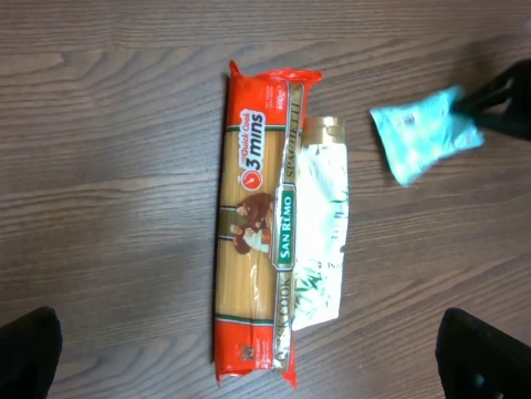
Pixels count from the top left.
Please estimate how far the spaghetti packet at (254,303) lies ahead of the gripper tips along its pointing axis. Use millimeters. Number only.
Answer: 189
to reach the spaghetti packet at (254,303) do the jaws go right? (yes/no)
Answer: Yes.
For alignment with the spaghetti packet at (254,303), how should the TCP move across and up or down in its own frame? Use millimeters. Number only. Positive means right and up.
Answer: (12, -161)
